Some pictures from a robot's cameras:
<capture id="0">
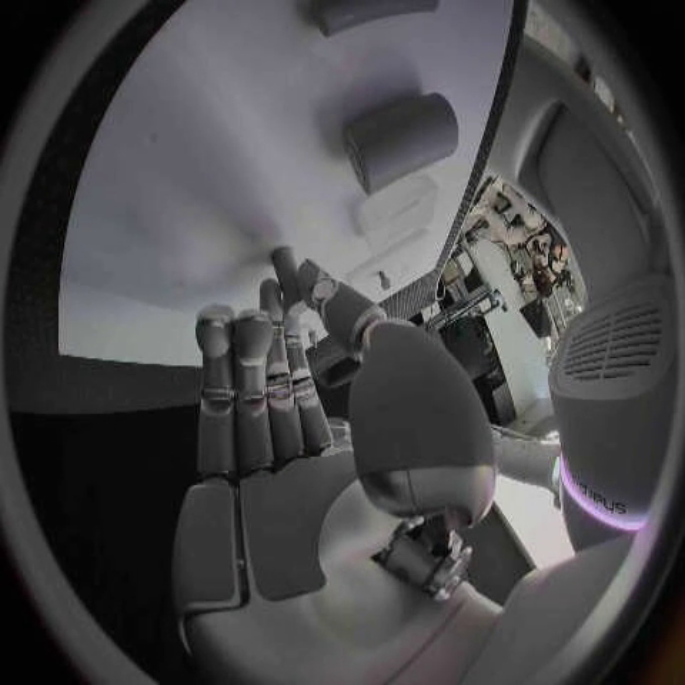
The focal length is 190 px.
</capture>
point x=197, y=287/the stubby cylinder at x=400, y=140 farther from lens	point x=197, y=287
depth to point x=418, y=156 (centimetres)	7.5
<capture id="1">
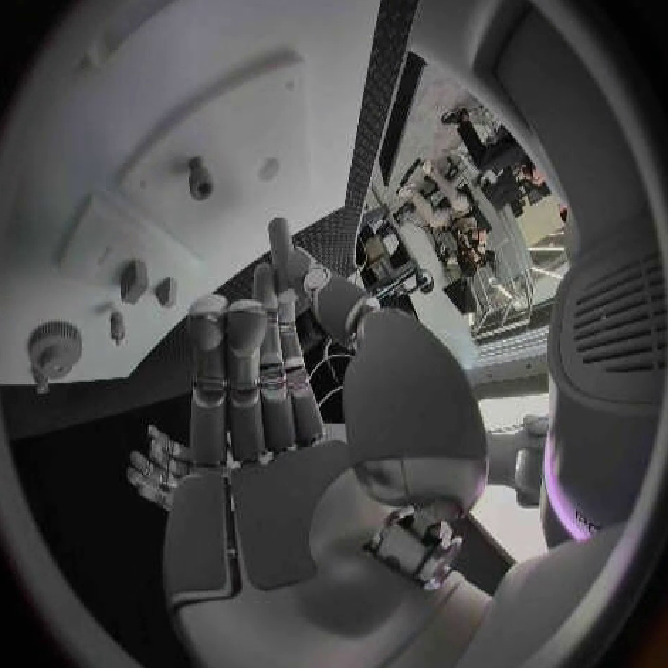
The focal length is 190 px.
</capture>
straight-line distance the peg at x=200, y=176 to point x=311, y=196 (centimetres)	11.5
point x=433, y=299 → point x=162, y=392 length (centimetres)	342.3
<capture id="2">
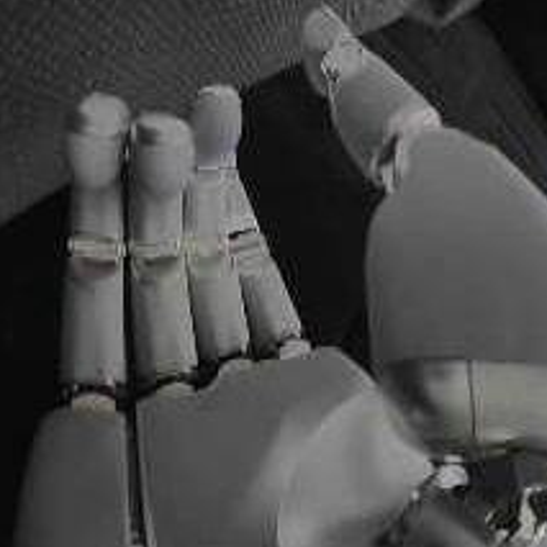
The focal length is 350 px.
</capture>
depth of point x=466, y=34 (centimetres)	174.5
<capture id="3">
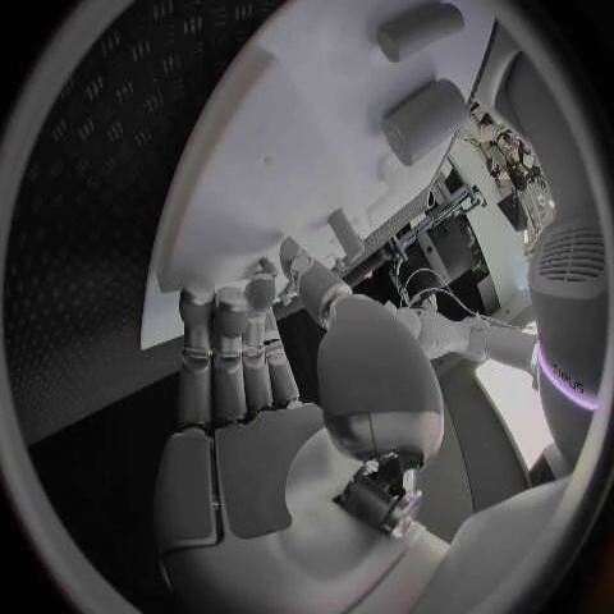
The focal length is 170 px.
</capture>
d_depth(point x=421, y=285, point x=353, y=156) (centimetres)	87.8
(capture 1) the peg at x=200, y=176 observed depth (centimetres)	7.0
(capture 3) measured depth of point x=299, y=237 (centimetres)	14.6
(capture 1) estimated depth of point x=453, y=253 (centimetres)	207.2
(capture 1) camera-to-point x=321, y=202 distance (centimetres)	18.3
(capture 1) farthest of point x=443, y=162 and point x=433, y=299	point x=433, y=299
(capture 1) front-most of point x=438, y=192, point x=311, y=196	point x=311, y=196
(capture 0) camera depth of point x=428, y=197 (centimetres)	12.9
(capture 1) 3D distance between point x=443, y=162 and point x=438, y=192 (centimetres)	31.4
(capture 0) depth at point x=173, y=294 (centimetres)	10.1
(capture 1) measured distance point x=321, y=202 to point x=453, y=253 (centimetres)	253.1
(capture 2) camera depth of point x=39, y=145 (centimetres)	21.5
